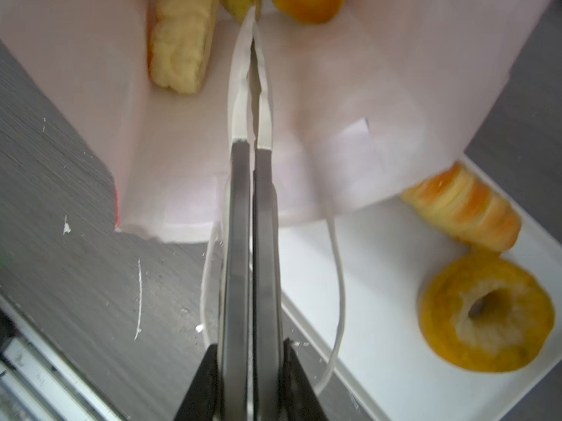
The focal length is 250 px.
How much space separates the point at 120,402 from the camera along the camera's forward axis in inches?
9.61

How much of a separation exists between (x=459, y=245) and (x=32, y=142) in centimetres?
48.7

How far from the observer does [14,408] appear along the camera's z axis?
0.235m

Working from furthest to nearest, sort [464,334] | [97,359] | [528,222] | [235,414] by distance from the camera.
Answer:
[528,222], [97,359], [464,334], [235,414]

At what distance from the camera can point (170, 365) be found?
250mm

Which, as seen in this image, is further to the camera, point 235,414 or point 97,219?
point 97,219

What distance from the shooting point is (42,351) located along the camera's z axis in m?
0.246

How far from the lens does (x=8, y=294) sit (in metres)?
0.253

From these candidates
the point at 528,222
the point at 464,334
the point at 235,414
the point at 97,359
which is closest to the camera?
the point at 235,414

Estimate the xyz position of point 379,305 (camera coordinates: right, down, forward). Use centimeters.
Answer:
(9.3, 8.7, 25.9)

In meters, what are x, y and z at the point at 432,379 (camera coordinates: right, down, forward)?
(0.138, 0.147, 0.253)

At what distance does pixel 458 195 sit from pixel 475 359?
4.91 inches

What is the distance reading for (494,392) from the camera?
0.254 m

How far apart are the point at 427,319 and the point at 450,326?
1.6cm

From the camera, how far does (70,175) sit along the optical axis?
269 millimetres

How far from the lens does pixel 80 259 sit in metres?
0.259

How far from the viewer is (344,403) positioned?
0.250 metres

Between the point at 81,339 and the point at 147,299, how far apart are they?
0.086m

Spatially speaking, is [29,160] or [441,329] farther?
[29,160]

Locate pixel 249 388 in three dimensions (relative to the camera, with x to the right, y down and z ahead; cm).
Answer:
(-0.9, 4.6, 6.9)

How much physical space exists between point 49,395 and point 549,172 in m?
0.556

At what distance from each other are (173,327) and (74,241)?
0.486ft

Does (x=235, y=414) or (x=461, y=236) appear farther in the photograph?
(x=461, y=236)
